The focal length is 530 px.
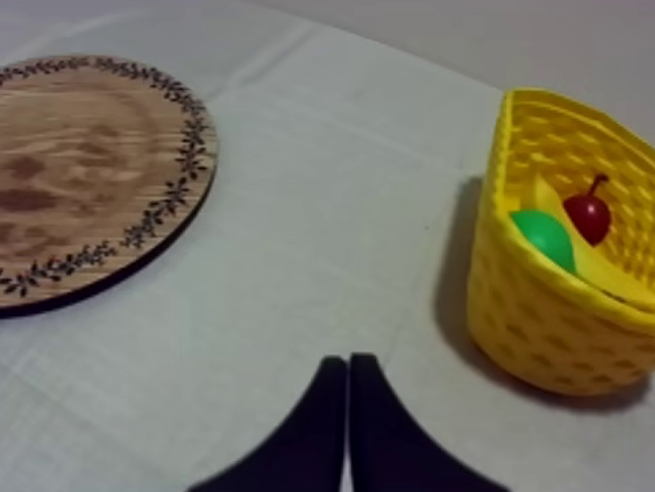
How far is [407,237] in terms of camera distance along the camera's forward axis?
1.262 feet

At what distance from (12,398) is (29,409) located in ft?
0.040

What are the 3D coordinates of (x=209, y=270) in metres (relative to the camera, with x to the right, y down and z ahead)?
(-0.075, 0.015, 0.329)

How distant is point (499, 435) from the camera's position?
286mm

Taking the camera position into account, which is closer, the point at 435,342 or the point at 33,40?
the point at 435,342

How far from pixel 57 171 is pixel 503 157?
1.022 feet

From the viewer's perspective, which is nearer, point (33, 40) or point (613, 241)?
point (613, 241)

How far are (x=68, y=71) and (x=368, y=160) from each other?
29.7cm

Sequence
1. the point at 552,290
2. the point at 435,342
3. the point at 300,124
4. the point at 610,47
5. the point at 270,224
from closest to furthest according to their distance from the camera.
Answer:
the point at 552,290 → the point at 435,342 → the point at 270,224 → the point at 300,124 → the point at 610,47

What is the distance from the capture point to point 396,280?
0.355m

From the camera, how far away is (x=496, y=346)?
0.300 meters

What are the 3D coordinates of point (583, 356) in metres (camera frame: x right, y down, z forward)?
(0.142, 0.062, 0.266)

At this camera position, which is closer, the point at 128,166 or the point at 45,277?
the point at 45,277

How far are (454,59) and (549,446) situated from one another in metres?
0.457

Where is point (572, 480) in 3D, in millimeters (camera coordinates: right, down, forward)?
(145, 142, 271)

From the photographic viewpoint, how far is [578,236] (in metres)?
0.371

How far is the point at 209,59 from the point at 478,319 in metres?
0.372

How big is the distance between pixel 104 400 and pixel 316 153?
260 mm

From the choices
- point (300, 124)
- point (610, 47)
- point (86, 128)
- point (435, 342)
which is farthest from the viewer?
point (610, 47)

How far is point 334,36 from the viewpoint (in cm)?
59.1

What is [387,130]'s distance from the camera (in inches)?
18.75

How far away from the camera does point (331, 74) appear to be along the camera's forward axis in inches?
20.70

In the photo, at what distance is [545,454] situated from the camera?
281 millimetres
